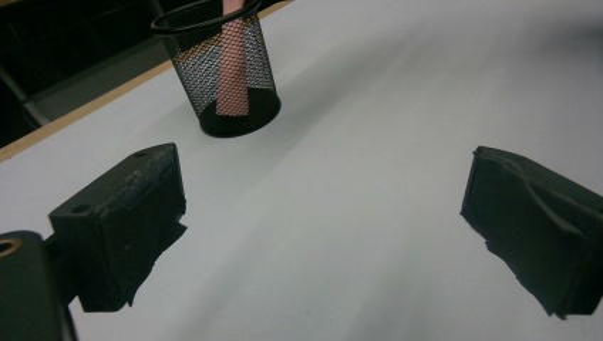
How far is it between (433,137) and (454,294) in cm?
12.8

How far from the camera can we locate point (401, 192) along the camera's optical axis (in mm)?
200

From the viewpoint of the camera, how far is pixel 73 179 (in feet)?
0.920

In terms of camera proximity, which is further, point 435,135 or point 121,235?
point 435,135

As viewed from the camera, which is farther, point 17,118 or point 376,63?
point 17,118

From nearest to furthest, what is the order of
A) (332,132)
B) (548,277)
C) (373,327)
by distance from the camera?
(548,277) → (373,327) → (332,132)

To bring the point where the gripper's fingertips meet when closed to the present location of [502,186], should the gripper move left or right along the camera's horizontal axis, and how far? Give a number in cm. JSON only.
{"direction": "right", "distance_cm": 3.8}

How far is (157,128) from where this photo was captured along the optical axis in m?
0.327

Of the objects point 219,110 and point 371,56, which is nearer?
point 219,110

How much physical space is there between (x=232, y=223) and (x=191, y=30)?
0.141m

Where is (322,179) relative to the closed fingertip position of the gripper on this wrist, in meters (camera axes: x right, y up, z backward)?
(0.005, -0.005, -0.111)

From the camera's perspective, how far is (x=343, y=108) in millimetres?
291

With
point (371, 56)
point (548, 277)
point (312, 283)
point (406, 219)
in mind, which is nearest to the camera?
point (548, 277)

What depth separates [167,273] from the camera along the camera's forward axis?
18.4cm

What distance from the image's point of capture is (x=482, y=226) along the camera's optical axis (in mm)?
80

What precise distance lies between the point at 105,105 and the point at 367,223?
382mm

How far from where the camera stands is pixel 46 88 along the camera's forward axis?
54.70 inches

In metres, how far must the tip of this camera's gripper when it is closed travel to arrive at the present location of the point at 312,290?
0.077

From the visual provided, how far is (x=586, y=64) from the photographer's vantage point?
277 mm

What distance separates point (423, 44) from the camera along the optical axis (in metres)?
0.371

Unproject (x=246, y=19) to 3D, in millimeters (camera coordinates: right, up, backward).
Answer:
(-42, 117, -238)

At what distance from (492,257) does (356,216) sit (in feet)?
0.244

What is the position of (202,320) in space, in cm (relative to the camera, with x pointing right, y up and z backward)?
(-5.1, -7.7, -15.8)

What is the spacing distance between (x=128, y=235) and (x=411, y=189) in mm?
171

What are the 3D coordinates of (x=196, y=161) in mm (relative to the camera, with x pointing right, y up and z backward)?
(-91, 8, -267)

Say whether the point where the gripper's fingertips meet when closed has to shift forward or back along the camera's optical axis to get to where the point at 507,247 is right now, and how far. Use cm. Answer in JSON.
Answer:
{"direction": "back", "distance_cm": 3.8}

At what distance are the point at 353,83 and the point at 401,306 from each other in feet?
0.787
